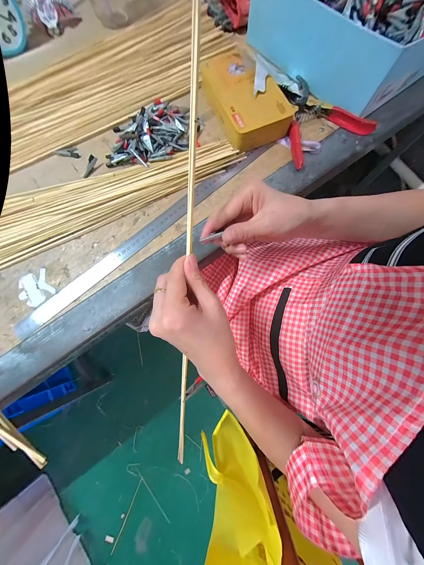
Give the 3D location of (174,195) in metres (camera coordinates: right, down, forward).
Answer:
(-0.065, -0.153, 0.326)

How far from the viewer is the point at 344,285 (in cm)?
22.6

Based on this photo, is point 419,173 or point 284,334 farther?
point 419,173

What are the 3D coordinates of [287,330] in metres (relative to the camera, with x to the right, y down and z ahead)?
(0.118, 0.076, 0.294)

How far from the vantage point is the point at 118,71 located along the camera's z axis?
372mm

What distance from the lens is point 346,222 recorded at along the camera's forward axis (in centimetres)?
24.8

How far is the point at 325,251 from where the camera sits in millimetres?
315

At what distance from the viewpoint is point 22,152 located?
1.141 ft

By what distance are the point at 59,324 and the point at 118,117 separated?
1.295 feet

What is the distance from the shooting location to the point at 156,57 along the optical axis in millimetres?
383

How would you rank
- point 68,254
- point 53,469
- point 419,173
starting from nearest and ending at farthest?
point 68,254, point 419,173, point 53,469

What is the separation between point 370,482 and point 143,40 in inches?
28.17

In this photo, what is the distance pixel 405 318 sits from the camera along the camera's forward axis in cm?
15.7

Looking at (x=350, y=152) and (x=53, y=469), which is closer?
(x=350, y=152)

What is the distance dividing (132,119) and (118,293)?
0.329m

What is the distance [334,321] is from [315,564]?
334 millimetres

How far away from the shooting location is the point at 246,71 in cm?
32.6

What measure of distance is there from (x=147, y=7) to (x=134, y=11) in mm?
35

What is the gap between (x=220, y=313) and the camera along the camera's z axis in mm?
186

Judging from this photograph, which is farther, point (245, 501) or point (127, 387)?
point (127, 387)

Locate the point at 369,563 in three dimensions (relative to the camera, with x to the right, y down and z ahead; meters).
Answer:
(0.123, 0.219, 0.146)

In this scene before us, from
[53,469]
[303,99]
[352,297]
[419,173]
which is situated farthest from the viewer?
[53,469]

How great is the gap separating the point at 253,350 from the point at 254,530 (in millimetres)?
216
